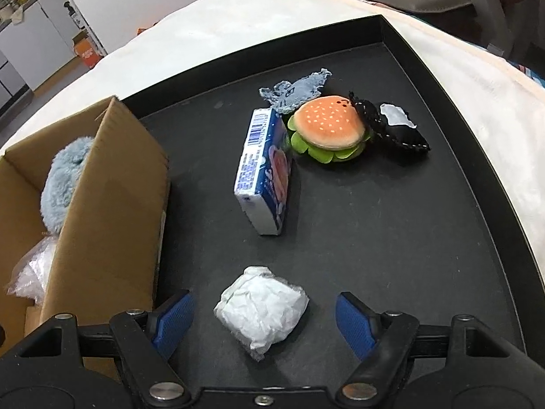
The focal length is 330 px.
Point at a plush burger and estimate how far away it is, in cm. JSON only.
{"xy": [329, 130], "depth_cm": 21.7}
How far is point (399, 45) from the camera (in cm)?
25.4
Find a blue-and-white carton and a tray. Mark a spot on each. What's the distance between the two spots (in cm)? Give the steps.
Blue-and-white carton: pixel (266, 160), depth ≈ 19.2 cm
Tray: pixel (427, 239), depth ≈ 18.4 cm
Offset in the image plane ≈ 11.1 cm
Depth offset = 19.2 - 18.4 = 0.8 cm
Distance = sqrt(offset in the image plane^2 + depth offset^2) = sqrt(11.1^2 + 0.8^2) = 11.1 cm
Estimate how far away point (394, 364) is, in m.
0.064
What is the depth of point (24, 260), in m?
0.230
